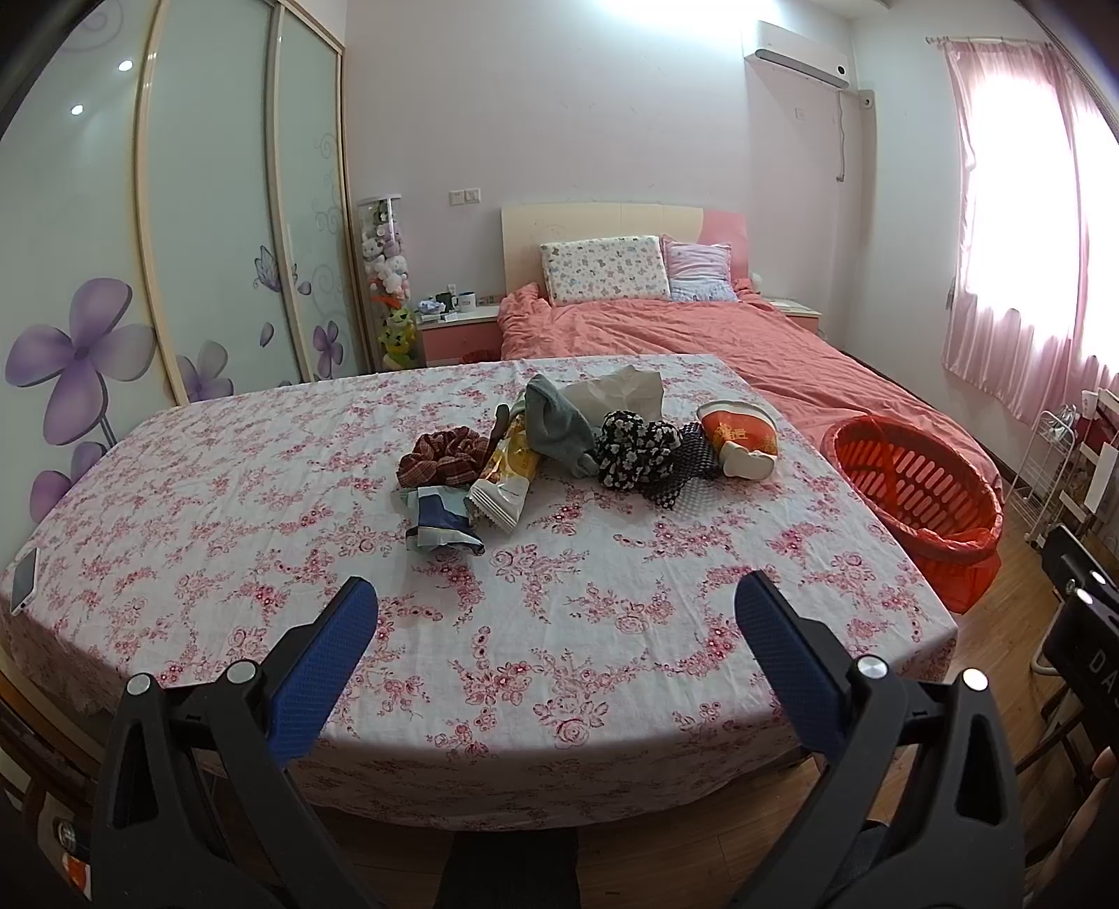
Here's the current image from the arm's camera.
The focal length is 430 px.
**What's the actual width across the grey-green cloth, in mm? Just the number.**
53

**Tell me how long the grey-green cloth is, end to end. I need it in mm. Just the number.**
98

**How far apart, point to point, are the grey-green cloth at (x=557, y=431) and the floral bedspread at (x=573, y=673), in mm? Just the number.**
216

